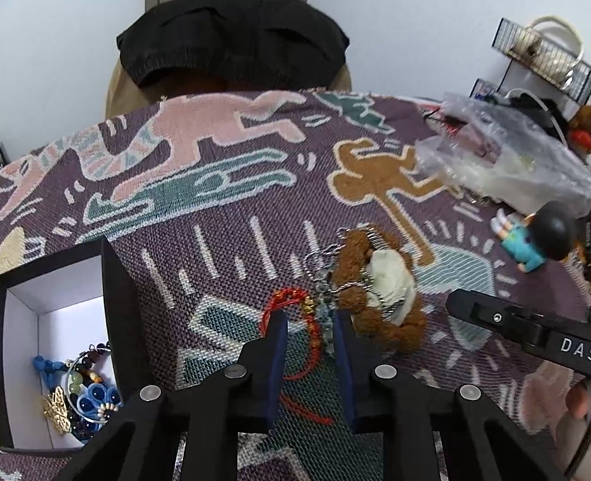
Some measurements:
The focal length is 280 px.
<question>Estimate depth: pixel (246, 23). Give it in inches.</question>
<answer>17.1 in</answer>
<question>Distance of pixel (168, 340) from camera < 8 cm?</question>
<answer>no</answer>
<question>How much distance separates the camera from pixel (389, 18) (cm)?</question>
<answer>81.3 cm</answer>
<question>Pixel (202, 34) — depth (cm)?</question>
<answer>40.2 cm</answer>
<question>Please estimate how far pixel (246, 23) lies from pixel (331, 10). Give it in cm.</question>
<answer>101.0 cm</answer>
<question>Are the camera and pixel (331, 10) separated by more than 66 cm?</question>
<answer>yes</answer>
